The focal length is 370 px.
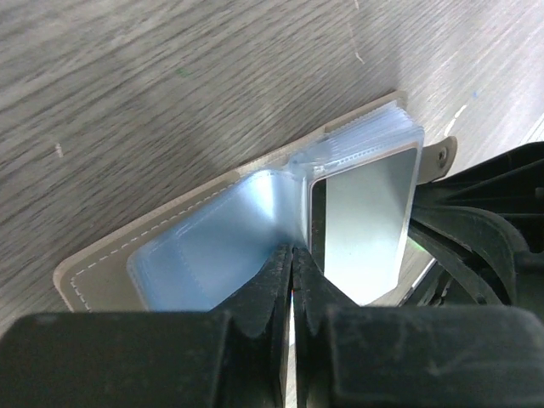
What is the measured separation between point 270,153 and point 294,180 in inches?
0.50

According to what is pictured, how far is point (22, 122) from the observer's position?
0.251ft

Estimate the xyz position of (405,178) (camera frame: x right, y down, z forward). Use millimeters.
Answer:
(57, -11, 154)

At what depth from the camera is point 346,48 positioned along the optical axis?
13.5 cm

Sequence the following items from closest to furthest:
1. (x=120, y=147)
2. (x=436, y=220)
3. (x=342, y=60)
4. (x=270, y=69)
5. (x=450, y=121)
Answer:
(x=120, y=147) → (x=270, y=69) → (x=342, y=60) → (x=436, y=220) → (x=450, y=121)

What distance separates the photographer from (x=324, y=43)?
126 millimetres

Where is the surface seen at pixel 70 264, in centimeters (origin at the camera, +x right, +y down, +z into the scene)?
(-5.1, 1.5, 9.6)

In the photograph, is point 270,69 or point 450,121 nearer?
point 270,69

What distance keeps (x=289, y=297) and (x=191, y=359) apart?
7.6cm

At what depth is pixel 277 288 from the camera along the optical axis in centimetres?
9.5

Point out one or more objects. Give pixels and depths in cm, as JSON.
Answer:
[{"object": "card holder", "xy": [98, 276], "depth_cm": 10.3}]

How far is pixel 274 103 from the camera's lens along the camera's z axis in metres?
0.121

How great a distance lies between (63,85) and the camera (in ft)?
0.258

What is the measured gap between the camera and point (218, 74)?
0.103 m

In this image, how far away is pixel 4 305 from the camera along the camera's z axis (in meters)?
0.089

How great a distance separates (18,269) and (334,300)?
2.89 inches

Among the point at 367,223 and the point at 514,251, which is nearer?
the point at 514,251

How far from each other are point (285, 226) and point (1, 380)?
10.9 cm
